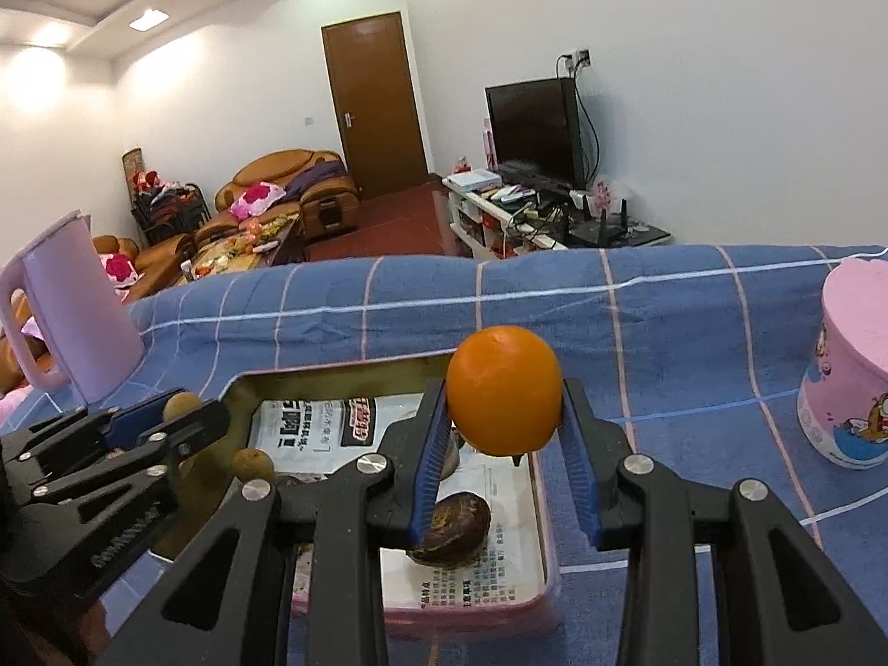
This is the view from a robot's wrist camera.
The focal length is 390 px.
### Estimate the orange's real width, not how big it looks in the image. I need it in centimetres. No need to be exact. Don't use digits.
three centimetres

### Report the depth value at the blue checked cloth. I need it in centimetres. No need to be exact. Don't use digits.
twenty-three centimetres

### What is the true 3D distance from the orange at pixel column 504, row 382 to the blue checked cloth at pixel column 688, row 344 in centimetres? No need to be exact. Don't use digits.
eighteen centimetres

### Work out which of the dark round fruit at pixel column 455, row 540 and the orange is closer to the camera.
the orange

